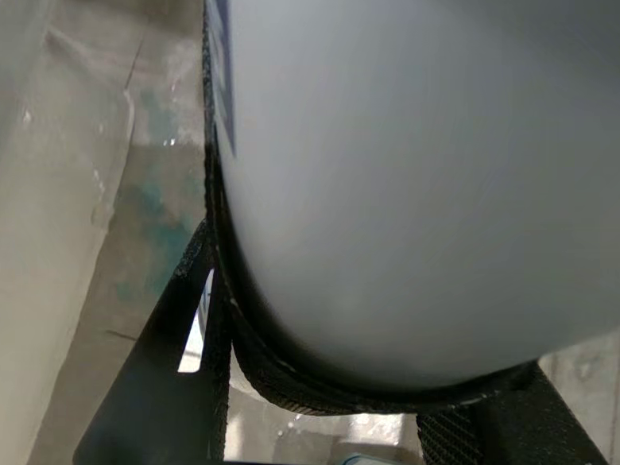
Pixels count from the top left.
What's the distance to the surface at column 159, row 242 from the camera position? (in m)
0.467 meters

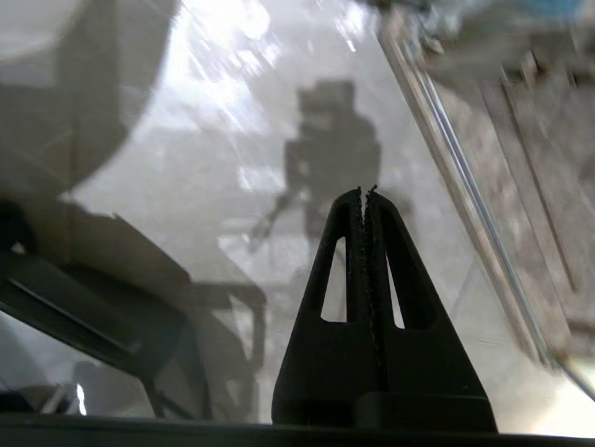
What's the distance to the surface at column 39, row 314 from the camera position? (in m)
0.353 meters

